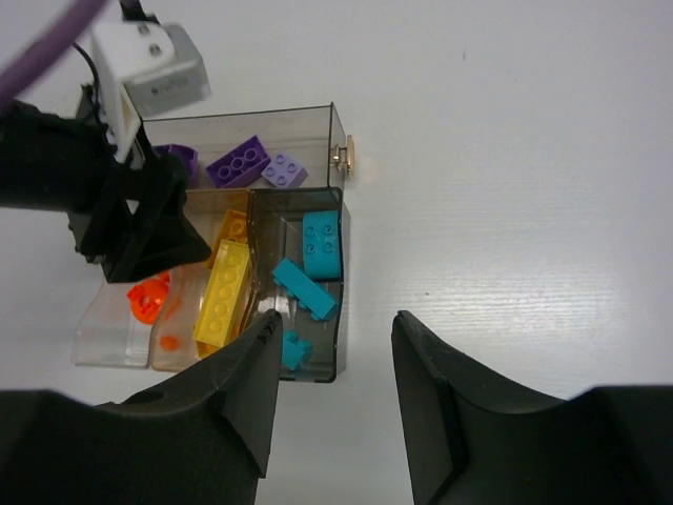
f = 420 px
(1) The spot at 595,245 vs the spot at 131,431: is the first one farther from the camera?
Solution: yes
(2) The spot at 242,397 or the spot at 179,149: which one is nearer the camera?
Solution: The nearer one is the spot at 242,397.
(3) Depth of the spot at 553,248 from the viewer?
Solution: 367 mm or so.
(4) Could you estimate how far the spot at 221,279 is from the camera?
Solution: Estimated at 385 mm.
(5) Checking: how far is the spot at 353,377 from my camera right now?
Solution: 377 mm.
(6) Estimate the distance that separates the spot at 221,279 and the spot at 131,431.
Solution: My estimate is 352 mm.
